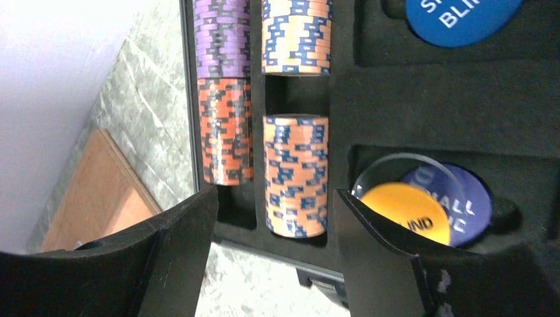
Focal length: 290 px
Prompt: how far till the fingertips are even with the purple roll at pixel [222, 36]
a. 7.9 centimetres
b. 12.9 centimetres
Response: a.

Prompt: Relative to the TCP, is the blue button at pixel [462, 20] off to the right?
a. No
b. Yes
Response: b.

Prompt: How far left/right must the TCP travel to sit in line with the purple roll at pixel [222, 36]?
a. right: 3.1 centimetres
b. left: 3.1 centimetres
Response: b.

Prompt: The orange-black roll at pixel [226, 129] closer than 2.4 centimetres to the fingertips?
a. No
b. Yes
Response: a.

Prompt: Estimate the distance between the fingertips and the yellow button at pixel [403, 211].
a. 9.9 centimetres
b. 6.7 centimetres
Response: b.

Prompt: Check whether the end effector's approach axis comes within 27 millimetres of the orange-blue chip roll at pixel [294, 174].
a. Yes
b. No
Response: a.

